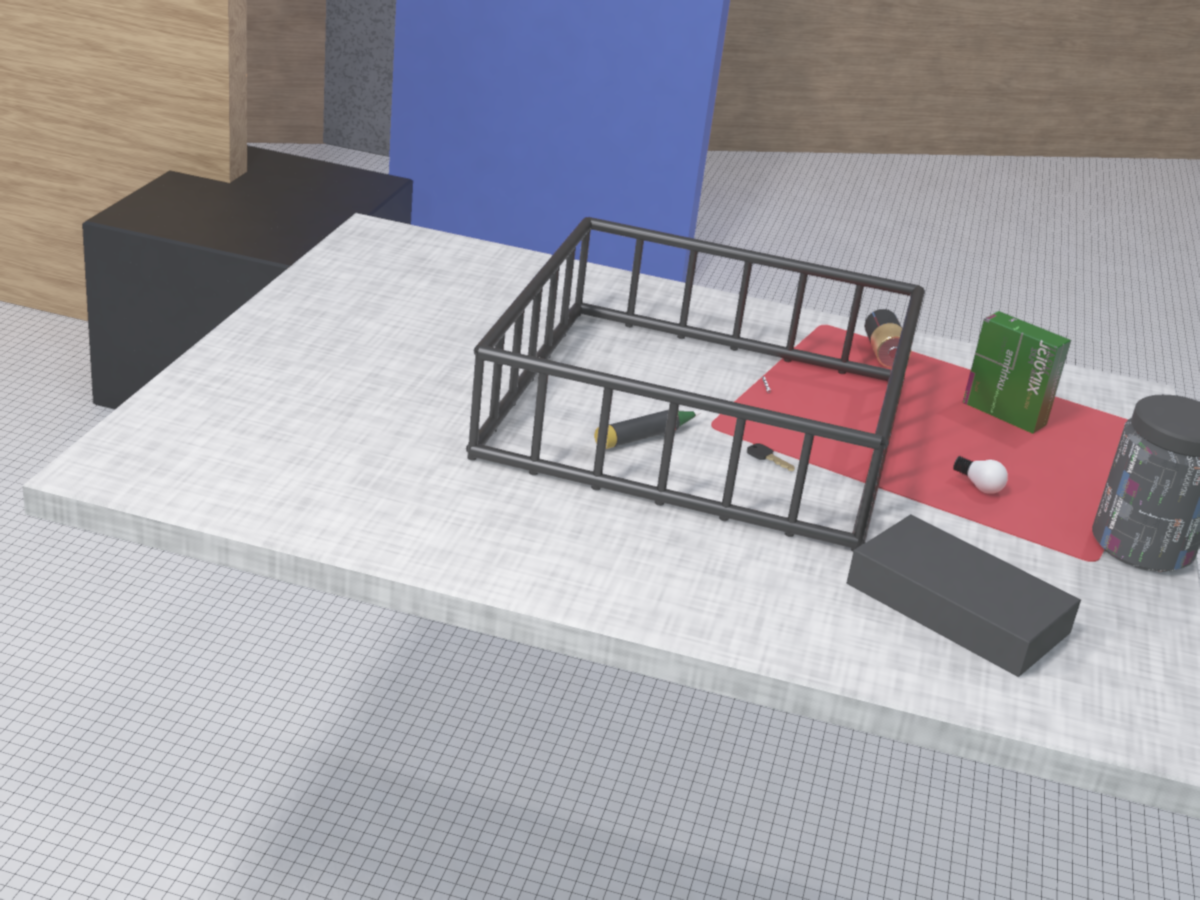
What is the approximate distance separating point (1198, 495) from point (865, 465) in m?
0.26

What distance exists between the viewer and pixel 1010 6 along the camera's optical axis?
3987 mm

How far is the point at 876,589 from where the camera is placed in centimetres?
111.0

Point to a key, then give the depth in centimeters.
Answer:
[767,453], 127.3 centimeters

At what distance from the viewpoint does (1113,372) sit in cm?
306.8

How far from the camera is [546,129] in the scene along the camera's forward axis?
3027mm

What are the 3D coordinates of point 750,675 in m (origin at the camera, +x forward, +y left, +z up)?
(1.029, -0.100, -0.150)

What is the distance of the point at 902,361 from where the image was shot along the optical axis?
123.0 centimetres

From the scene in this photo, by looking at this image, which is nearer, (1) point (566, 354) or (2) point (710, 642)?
(2) point (710, 642)

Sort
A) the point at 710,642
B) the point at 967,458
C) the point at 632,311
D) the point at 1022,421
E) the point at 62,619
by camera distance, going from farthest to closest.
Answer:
1. the point at 62,619
2. the point at 632,311
3. the point at 1022,421
4. the point at 967,458
5. the point at 710,642

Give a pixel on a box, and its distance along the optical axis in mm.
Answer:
(964, 593), 1079 mm

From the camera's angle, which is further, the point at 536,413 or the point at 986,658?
the point at 536,413

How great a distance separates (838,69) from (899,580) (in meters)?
3.08

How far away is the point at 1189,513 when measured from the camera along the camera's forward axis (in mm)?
1154

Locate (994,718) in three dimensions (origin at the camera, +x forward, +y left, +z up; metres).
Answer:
(1.010, -0.258, -0.175)

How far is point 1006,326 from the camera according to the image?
134.7 centimetres

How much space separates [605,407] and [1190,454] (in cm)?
43.1

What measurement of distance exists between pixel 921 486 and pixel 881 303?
6.672 ft

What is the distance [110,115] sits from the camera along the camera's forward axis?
2.56m
